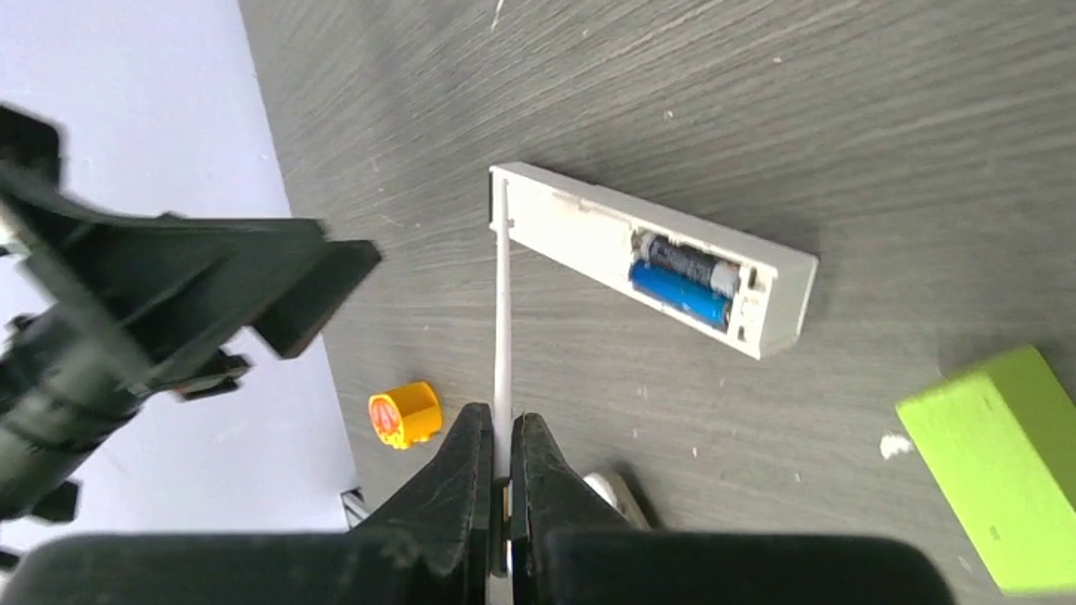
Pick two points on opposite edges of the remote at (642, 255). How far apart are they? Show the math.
Real span ≈ 3.4 cm
Endpoints: (629, 297), (659, 206)
Apparent span = √((659 - 629)² + (297 - 206)²) = 96 px
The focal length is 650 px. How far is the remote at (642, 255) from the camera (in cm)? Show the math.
Distance from the camera = focal length · real span / apparent span = 650 · 3.4 / 96 = 23.0 cm
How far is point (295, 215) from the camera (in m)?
0.643
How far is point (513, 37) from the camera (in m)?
0.287
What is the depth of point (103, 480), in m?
0.655
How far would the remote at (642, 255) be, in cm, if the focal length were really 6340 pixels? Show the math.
Distance from the camera = focal length · real span / apparent span = 6340 · 3.4 / 96 = 224.5 cm
